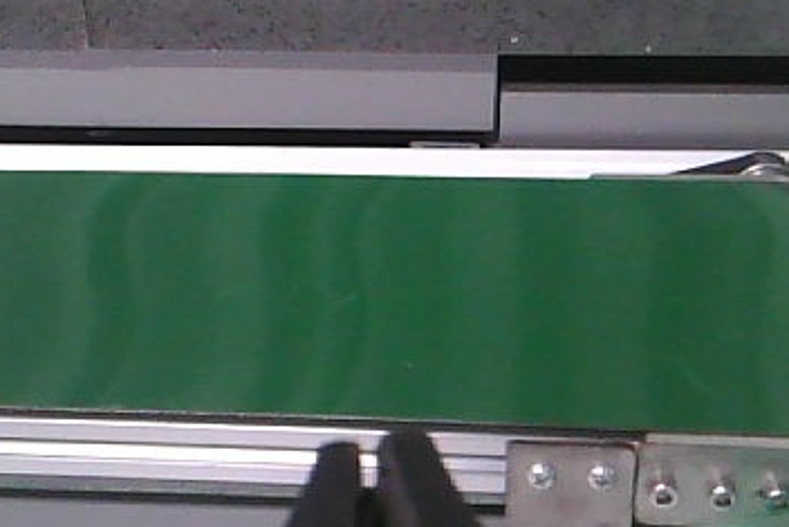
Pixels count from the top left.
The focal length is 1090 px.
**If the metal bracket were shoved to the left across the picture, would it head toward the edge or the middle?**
the middle

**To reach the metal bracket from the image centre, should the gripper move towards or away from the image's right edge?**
towards

